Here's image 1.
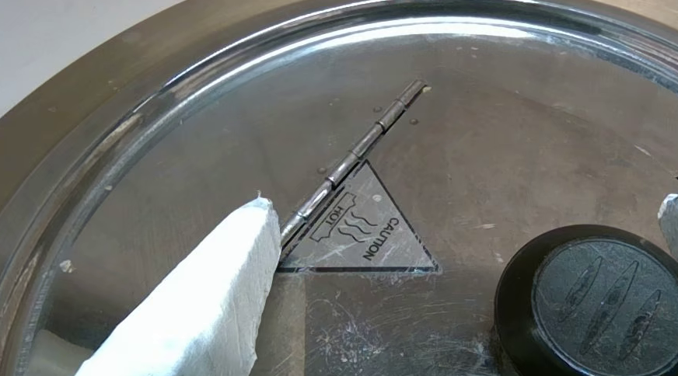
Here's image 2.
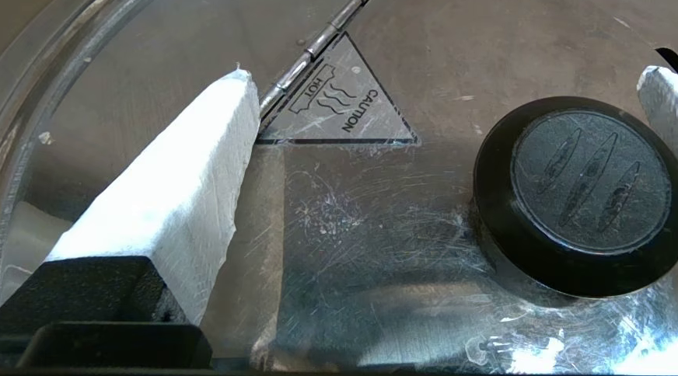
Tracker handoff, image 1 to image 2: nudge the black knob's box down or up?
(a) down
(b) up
b
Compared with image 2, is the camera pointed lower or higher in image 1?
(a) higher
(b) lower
a
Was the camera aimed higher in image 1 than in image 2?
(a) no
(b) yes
b
